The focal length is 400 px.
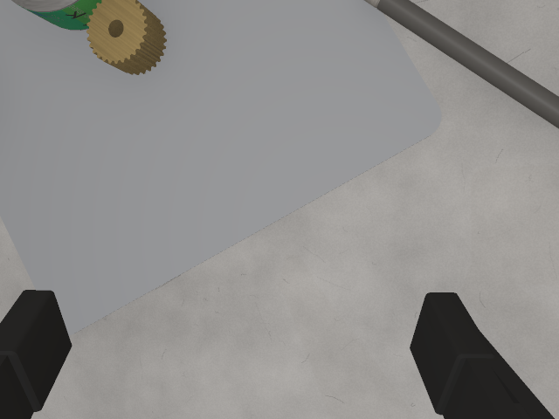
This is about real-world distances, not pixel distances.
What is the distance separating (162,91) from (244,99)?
0.169 ft

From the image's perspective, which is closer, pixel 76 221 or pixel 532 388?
pixel 532 388

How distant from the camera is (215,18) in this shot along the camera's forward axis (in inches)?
8.96

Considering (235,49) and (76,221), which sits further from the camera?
(76,221)

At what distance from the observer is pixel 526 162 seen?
20.3 cm

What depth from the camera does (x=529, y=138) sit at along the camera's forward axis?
202 mm

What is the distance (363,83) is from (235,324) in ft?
0.498

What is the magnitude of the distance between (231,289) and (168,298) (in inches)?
1.63

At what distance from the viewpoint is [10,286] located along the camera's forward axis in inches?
10.49

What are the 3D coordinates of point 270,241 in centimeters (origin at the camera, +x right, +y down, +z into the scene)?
(-0.6, 1.8, 22.9)

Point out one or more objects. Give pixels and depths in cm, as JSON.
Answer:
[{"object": "gear", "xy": [134, 38], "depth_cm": 21.3}, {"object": "pen", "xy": [492, 69], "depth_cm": 19.3}]

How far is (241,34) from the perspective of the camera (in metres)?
0.225

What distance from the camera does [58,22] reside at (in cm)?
22.9

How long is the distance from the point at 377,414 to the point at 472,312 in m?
0.074

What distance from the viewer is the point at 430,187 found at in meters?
0.212

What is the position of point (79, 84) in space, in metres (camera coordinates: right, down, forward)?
(-0.126, -0.079, 0.247)

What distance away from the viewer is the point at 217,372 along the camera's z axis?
9.42 inches
